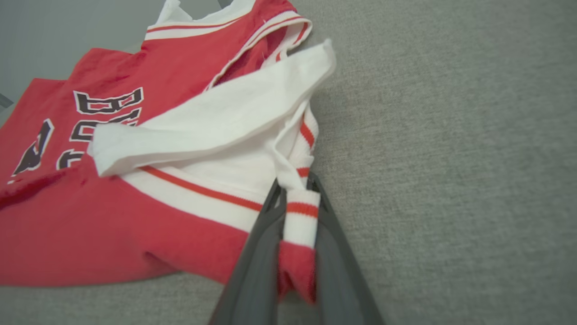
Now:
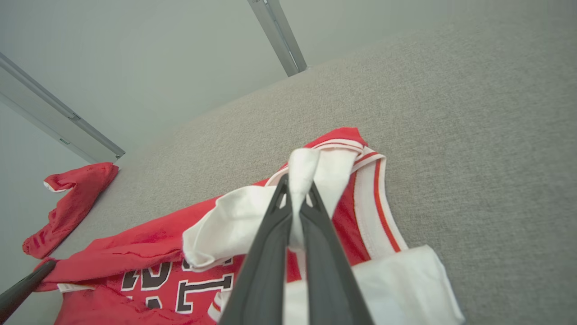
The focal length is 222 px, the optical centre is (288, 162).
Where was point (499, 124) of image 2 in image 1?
[474, 65]
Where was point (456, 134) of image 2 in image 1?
[417, 76]
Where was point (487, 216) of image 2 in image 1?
[456, 193]
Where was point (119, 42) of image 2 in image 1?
out of view
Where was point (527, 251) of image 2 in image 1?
[514, 249]
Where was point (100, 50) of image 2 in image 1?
out of view
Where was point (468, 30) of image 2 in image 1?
out of view
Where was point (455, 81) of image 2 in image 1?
[418, 11]
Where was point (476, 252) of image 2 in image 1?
[440, 249]
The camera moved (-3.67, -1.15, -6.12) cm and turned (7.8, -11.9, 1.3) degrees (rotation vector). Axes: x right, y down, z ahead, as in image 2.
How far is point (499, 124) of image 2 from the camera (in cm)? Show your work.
Same point in image 1: (474, 65)
Lens distortion: too large to triangulate
Depth ≈ 15.8 cm
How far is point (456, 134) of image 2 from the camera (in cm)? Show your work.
Same point in image 1: (417, 76)
Lens distortion: small
Corrected for the turn = (417, 76) rotated by (-7.8, 11.9, -1.3) degrees = (478, 95)
Disparity in y = 95 - 134 = -39 px
Pixels from centre = 95 - 162 = -67 px
Depth = (focal length · move down - pixels from centre · move ahead) / disparity = (222 · (-1.15) - (-67) · (-6.12)) / (-39) = (-255.3 - 410.04) / (-39) = -665.34 / (-39) = 17.1 cm
